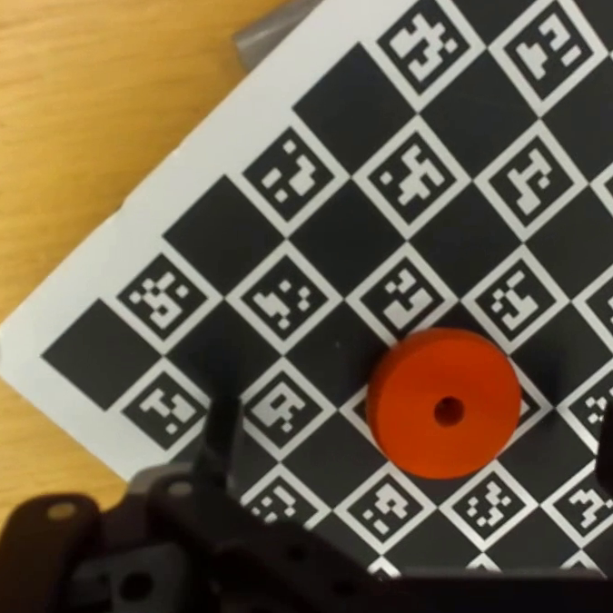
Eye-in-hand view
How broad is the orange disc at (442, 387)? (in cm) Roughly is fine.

about 4 centimeters

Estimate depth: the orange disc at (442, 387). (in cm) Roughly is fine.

about 16 centimeters

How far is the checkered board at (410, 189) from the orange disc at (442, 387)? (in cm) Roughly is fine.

about 5 centimeters

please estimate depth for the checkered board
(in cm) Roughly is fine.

about 15 centimeters

